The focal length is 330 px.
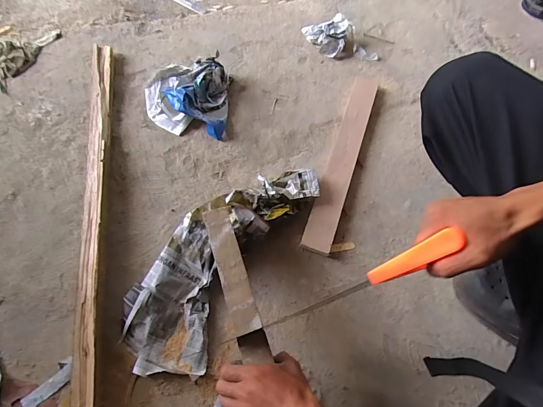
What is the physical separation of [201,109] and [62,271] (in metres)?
0.424

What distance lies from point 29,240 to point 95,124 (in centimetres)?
27.0

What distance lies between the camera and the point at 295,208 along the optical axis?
2.107ft

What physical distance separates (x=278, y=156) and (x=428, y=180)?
0.327 meters

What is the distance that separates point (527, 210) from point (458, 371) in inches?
8.22

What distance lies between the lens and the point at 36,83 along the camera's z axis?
786 millimetres

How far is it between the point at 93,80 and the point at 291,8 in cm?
57.7

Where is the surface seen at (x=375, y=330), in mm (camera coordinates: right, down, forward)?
(182, 222, 577)

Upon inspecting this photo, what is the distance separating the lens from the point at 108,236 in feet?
2.072

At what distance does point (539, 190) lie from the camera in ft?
1.052

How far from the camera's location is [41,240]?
2.052 feet

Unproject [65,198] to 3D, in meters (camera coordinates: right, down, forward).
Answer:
(-0.415, -0.010, 0.667)

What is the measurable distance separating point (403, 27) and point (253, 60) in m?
0.449

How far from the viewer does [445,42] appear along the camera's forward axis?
90.1cm

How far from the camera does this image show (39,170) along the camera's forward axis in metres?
0.693

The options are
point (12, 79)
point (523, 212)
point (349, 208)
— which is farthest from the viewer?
point (12, 79)

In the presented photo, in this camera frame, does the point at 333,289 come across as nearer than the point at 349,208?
Yes

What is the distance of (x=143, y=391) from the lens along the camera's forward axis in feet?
1.710

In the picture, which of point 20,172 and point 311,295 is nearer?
point 311,295

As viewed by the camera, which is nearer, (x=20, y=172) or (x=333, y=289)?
(x=333, y=289)

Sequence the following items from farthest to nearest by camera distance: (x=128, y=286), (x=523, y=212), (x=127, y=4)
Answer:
(x=127, y=4) → (x=128, y=286) → (x=523, y=212)

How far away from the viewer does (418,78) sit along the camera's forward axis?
0.835 metres

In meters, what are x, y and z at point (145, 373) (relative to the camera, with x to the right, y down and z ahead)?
(-0.199, 0.268, 0.523)
